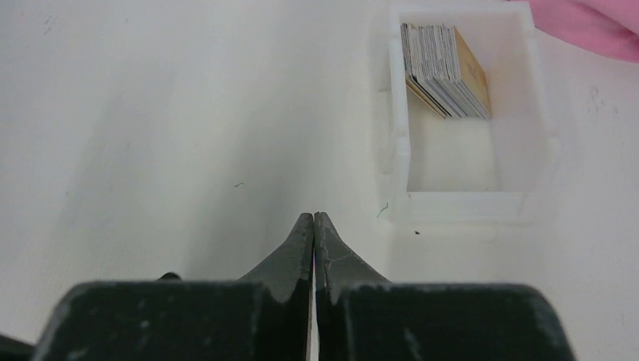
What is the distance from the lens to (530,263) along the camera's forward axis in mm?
304

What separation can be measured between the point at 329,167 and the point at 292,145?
0.043 m

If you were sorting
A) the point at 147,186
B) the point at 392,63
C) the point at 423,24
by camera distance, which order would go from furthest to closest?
the point at 147,186, the point at 423,24, the point at 392,63

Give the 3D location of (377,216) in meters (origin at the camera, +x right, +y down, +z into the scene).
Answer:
(0.053, 0.033, 0.320)

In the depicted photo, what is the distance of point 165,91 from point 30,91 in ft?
0.486

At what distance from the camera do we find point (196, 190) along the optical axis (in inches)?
12.99

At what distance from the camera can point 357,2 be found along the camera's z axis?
395mm

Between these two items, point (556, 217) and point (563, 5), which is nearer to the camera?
point (556, 217)

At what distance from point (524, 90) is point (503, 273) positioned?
0.156 metres

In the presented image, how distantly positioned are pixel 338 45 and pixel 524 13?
0.174 meters

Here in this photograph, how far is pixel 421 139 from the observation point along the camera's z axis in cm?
34.1

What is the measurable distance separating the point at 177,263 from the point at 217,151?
4.37 inches

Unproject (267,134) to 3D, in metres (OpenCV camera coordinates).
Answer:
(-0.052, -0.046, 0.347)

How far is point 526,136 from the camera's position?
0.937ft

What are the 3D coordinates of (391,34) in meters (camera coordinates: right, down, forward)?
(0.060, -0.121, 0.288)

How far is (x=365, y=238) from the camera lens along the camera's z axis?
31.3cm

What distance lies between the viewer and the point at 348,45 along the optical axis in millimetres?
377

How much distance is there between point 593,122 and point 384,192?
22.2cm

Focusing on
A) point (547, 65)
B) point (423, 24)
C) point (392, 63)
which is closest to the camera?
point (392, 63)

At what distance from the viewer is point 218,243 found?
314 mm

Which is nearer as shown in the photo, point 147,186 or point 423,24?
point 423,24

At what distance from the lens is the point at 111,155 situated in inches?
13.52

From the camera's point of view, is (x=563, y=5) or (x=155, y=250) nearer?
(x=155, y=250)
